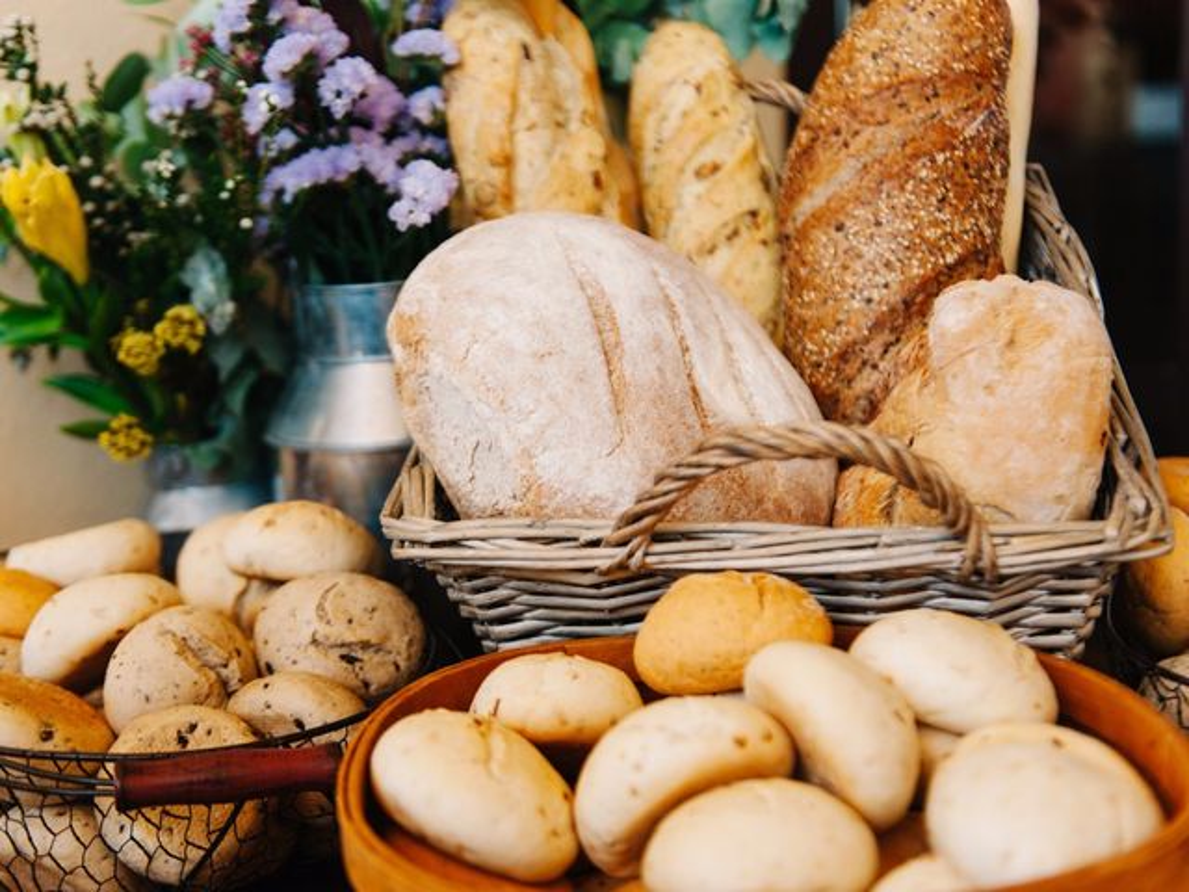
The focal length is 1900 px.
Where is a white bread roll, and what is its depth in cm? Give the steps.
Pixel: (589, 374)
Opposite edges: (392, 314), (831, 463)
Apparent size = sqrt((831 - 392)^2 + (463 - 314)^2) = 464 px
Real size ≈ 28.8 cm
Distance from the camera = focal length * real size / apparent size = 1900 * 28.8 / 464 = 117.9 cm
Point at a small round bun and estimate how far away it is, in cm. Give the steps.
Pixel: (667, 770)
Opposite edges: (578, 824), (762, 712)
Apparent size = sqrt((762 - 578)^2 + (824 - 712)^2) = 215 px
Real size ≈ 10.1 cm
Distance from the camera = focal length * real size / apparent size = 1900 * 10.1 / 215 = 89.3 cm
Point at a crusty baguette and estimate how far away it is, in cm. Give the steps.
Pixel: (706, 164)
Opposite edges: (666, 23), (773, 335)
Apparent size = sqrt((773 - 666)^2 + (335 - 23)^2) = 330 px
Real size ≈ 24.9 cm
Distance from the camera = focal length * real size / apparent size = 1900 * 24.9 / 330 = 143.4 cm
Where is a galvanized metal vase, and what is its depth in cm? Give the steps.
Pixel: (340, 402)
Opposite edges: (339, 508), (342, 285)
Apparent size = sqrt((342 - 339)^2 + (508 - 285)^2) = 223 px
Real size ≈ 16.2 cm
Distance from the camera = focal length * real size / apparent size = 1900 * 16.2 / 223 = 138.0 cm
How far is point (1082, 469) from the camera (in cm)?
111.1
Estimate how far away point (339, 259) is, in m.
1.39
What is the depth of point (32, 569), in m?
1.30
